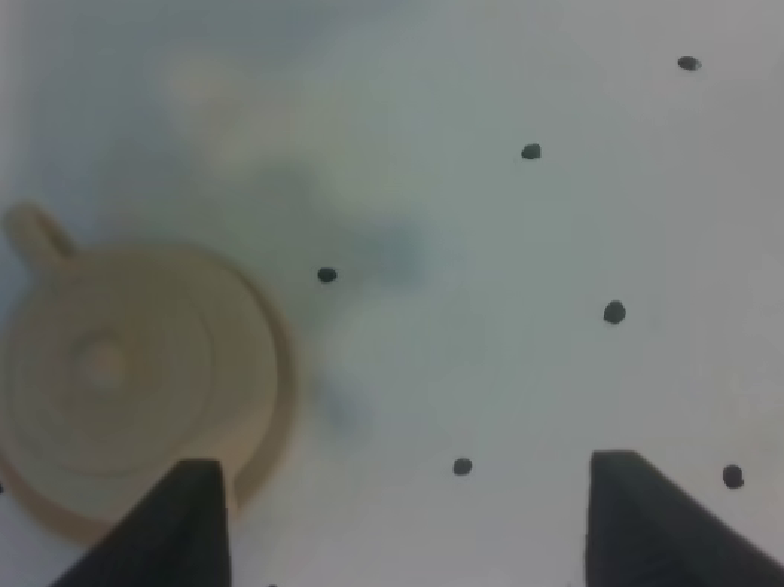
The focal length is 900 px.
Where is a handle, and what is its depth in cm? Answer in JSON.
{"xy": [42, 242], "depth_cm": 33.6}
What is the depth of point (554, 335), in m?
0.338
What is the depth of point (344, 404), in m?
0.328
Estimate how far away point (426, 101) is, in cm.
35.8
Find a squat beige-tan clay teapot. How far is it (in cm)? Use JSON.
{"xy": [134, 366], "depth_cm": 27.0}
